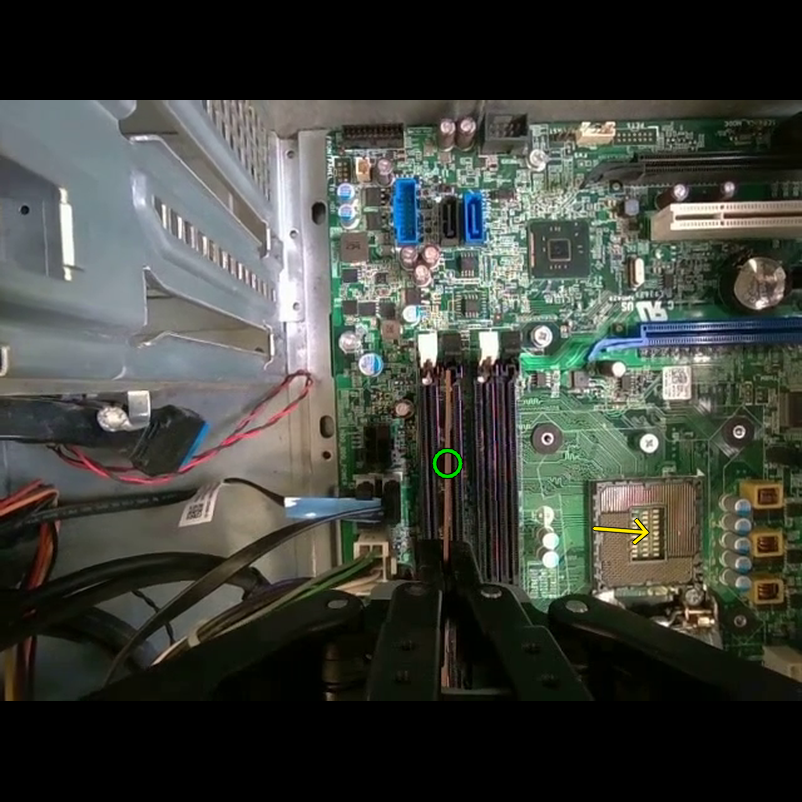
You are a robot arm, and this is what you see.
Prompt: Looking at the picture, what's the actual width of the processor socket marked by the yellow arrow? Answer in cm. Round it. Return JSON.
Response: {"value_cm": 4}

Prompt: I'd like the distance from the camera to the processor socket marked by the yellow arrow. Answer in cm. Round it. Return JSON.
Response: {"value_cm": 19}

